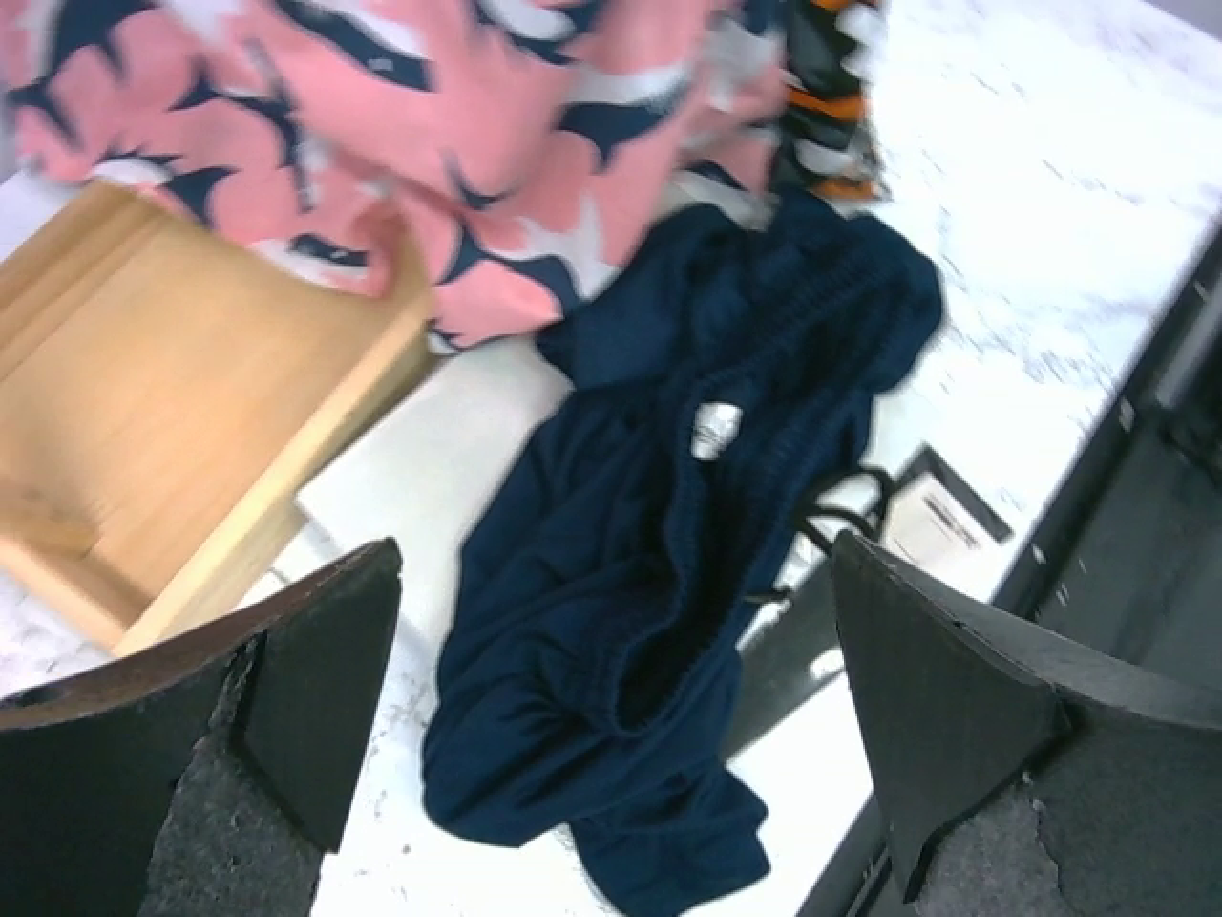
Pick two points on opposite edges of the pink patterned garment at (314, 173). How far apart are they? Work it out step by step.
Real size ≈ 47.7 cm
Edges: (44, 173), (764, 173)
Size in the image = 764 − 44 = 720 px
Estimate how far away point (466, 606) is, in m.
0.39
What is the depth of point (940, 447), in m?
0.48
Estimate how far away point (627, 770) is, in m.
0.35
